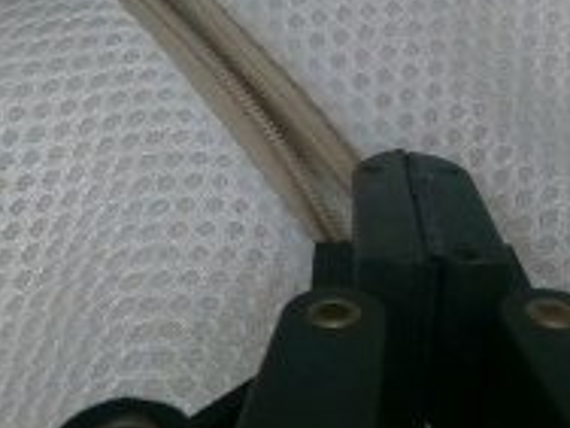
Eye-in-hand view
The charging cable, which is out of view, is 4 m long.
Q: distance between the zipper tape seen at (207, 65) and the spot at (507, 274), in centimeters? 6.3
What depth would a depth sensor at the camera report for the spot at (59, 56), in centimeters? 11.0
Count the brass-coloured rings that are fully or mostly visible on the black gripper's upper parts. Two rings.
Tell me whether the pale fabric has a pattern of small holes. Yes, the pale fabric is covered in small holes like a mesh.
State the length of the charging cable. The charging cable is 4 m long.
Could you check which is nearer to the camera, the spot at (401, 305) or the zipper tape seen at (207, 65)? spot at (401, 305)
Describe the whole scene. A black gripper reaches in from the bottom of the view over a white or light grey mesh fabric. A beige zipper runs diagonally from the top of the view down to the gripper's fingers.
